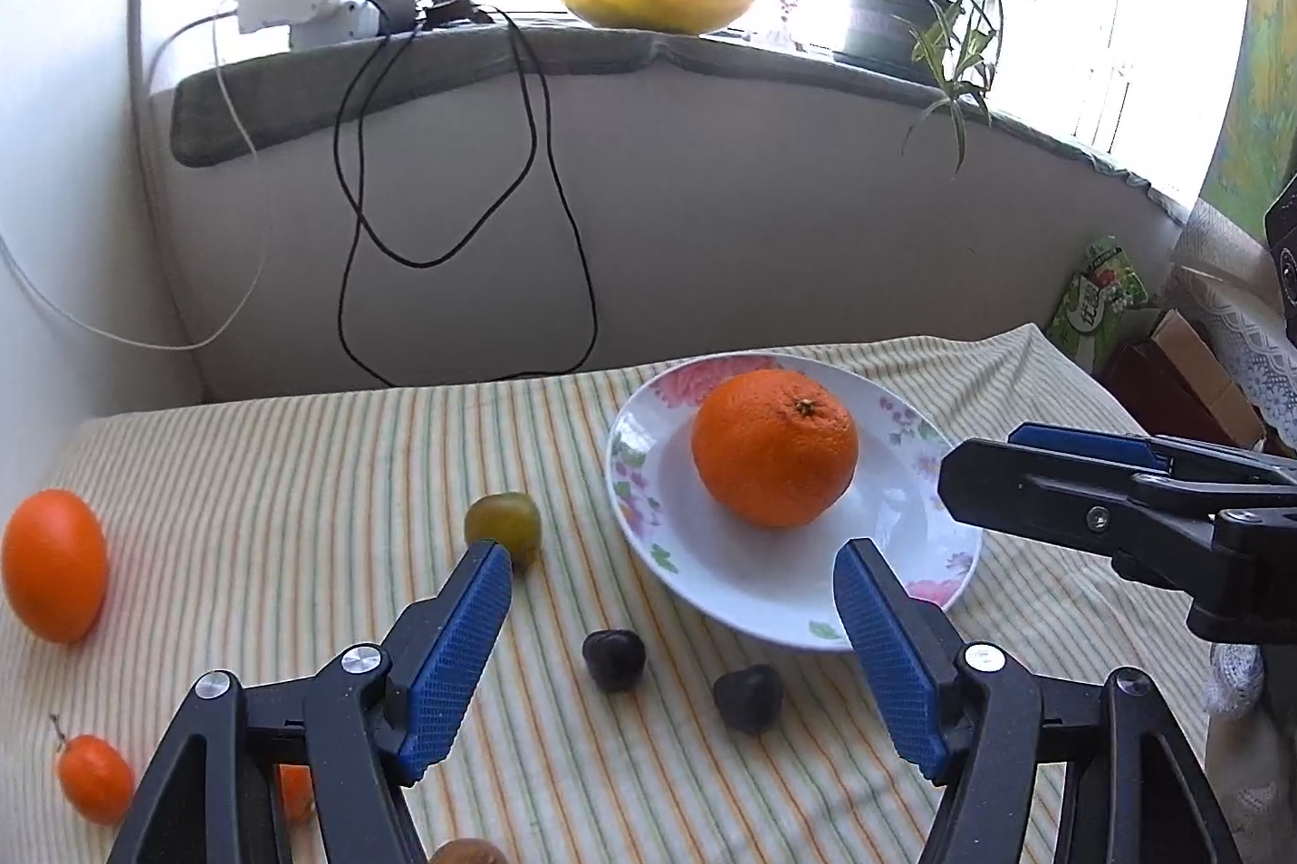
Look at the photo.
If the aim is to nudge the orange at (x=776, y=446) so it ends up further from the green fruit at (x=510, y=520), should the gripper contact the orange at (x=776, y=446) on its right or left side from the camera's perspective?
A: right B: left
B
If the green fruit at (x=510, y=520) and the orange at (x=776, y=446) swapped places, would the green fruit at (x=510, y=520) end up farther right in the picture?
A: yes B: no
A
